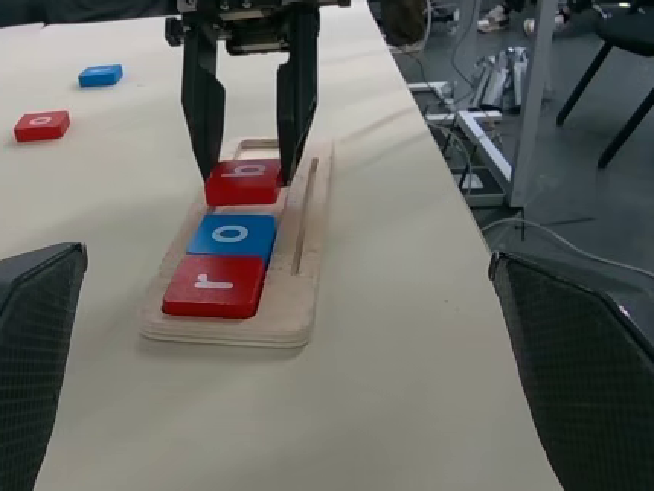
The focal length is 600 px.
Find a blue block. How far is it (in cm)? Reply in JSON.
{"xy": [224, 234], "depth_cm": 22.7}
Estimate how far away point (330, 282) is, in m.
0.215
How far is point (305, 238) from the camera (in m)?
0.228
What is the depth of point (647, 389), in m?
0.063
